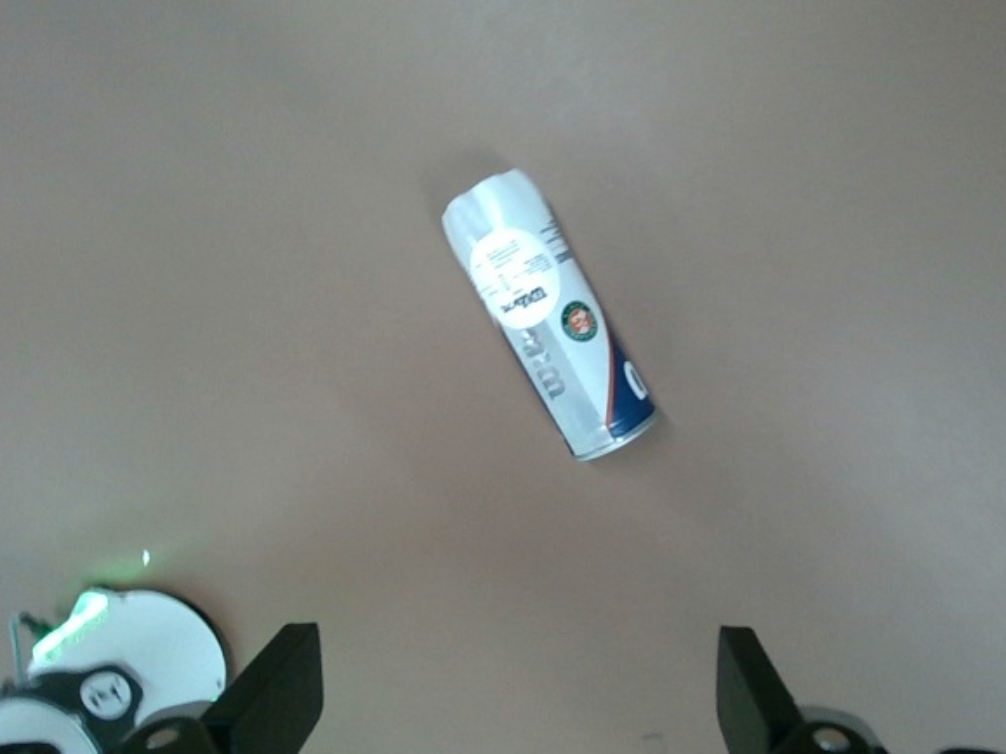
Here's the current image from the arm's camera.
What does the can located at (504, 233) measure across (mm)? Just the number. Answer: 71
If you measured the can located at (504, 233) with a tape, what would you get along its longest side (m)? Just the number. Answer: 0.210
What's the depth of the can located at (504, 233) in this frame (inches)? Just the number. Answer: 18.4
